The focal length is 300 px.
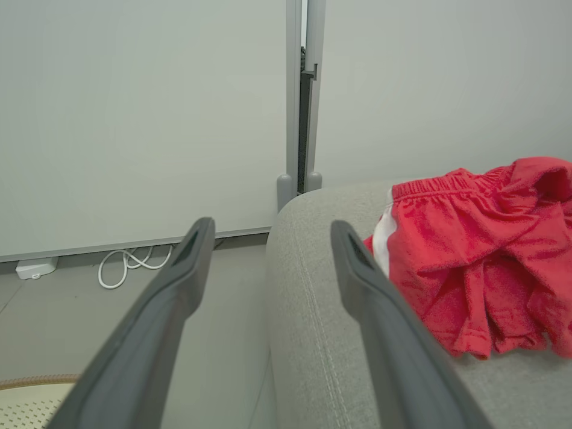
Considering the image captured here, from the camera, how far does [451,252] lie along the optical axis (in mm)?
213

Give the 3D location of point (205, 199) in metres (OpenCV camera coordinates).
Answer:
(-0.211, -0.038, 0.758)

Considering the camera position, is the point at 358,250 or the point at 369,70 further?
the point at 369,70

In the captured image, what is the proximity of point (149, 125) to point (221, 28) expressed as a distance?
0.822 feet

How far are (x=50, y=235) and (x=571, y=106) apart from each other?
1.413m

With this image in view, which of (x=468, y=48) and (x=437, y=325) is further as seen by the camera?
(x=468, y=48)

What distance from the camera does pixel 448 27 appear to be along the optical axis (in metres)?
0.621

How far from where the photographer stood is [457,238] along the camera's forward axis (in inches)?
8.47

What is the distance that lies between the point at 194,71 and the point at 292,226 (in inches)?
16.04

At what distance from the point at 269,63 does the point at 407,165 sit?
1.487ft

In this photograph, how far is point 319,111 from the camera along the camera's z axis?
685mm

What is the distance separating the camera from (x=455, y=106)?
0.725m

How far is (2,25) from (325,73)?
0.624 m

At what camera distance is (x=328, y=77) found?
2.120 feet

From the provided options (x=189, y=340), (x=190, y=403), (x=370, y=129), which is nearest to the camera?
(x=190, y=403)

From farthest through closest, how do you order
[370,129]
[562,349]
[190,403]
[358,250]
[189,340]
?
1. [370,129]
2. [189,340]
3. [190,403]
4. [562,349]
5. [358,250]

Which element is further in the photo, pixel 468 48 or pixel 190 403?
pixel 468 48

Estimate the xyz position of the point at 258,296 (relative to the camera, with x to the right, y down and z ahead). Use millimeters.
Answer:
(-70, 204, 731)

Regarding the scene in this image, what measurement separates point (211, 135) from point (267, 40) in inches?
9.17

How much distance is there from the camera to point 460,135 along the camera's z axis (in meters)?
0.775

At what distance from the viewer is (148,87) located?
59.1cm

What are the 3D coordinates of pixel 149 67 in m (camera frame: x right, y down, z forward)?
(-0.275, -0.295, 0.573)

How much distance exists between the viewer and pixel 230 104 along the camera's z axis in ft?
2.108
